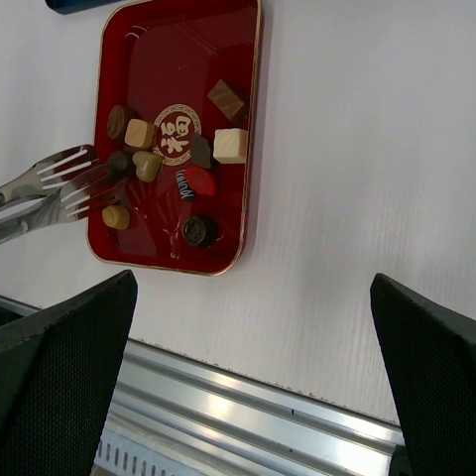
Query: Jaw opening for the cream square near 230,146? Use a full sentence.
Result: The span of the cream square near 230,146 from edge to edge is 28 mm.
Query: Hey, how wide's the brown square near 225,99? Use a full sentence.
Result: A grasp on the brown square near 225,99 requires a jaw opening of about 19 mm.
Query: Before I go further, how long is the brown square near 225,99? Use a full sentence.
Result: The object referred to as the brown square near 225,99 is roughly 37 mm long.
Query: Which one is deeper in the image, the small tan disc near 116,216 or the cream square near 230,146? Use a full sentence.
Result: As for the cream square near 230,146 and the small tan disc near 116,216, the farther away is the small tan disc.
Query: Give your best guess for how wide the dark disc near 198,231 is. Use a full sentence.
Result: The true width of the dark disc near 198,231 is 29 mm.
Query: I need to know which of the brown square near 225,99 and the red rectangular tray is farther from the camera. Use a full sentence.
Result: When the brown square near 225,99 and the red rectangular tray are compared by camera distance, the farther is the red rectangular tray.
